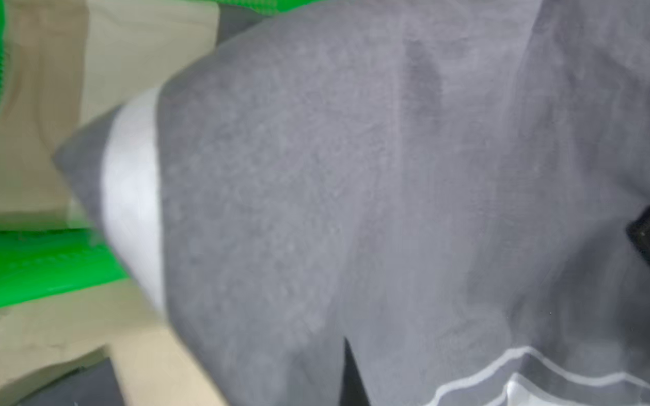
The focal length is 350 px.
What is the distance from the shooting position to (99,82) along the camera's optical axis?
287mm

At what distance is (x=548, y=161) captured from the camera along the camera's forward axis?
0.513 ft

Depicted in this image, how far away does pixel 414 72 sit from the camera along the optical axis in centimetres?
10.5

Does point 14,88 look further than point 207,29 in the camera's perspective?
No

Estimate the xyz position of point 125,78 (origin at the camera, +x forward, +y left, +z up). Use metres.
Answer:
(0.296, 0.177, 0.104)

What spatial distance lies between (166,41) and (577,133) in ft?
1.061

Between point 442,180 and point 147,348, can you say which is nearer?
point 442,180

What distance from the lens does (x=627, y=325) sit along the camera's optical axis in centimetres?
17.2

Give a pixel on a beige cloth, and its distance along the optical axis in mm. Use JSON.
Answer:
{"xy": [55, 87], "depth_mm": 273}

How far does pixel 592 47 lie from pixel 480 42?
0.058 meters

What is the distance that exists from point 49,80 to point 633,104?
0.382 meters

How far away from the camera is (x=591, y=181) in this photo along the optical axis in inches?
6.26

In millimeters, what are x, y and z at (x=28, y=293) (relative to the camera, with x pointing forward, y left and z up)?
(196, 163, -46)

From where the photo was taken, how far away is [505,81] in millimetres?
135

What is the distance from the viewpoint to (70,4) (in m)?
0.273

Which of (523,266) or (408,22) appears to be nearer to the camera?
(408,22)

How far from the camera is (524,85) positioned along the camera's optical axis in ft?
0.466

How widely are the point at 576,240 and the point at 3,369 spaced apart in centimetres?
37.2
